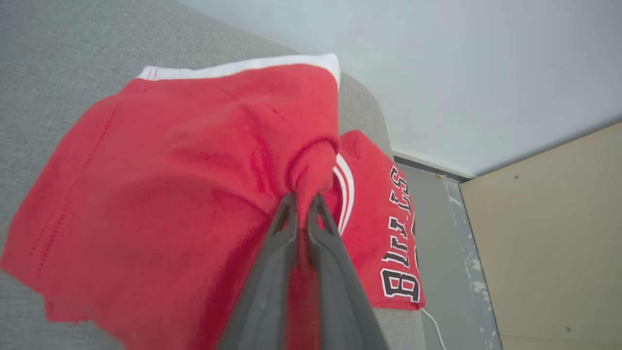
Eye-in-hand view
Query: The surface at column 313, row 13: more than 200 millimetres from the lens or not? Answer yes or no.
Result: Yes
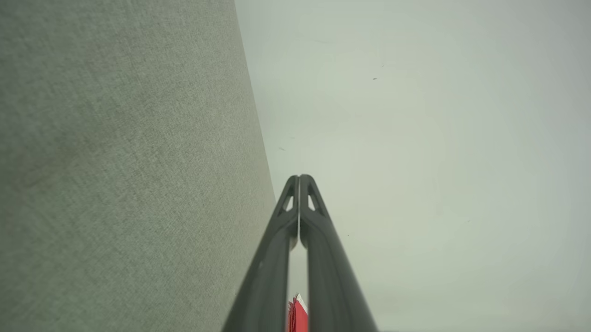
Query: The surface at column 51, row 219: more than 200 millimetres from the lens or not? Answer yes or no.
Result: No
